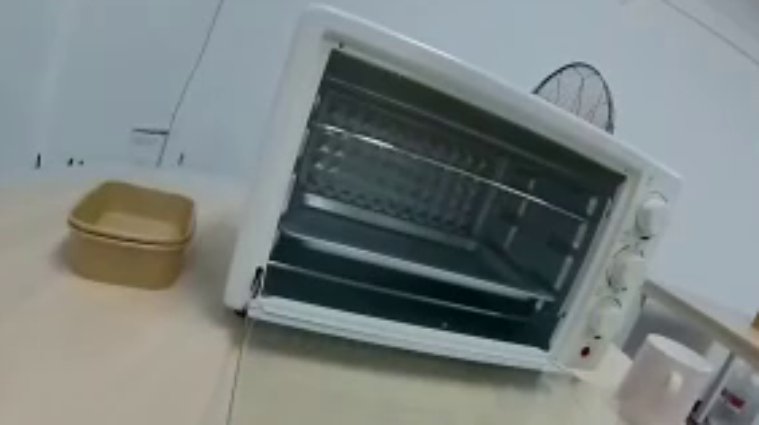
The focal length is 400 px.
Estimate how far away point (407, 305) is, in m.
0.41
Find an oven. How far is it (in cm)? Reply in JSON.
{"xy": [461, 216], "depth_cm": 61.3}
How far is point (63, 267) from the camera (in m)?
0.30
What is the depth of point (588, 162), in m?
0.38
